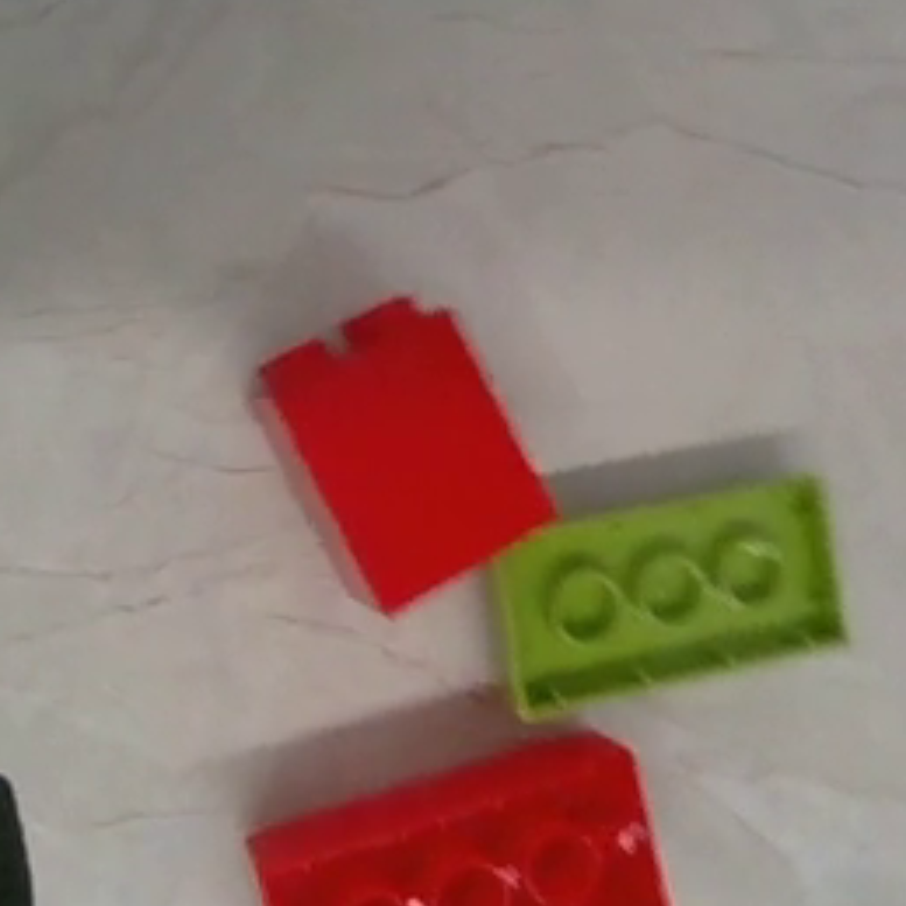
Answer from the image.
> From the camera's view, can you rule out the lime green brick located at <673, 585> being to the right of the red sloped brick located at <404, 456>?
no
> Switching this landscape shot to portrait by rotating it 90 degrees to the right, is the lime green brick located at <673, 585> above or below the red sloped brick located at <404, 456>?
below
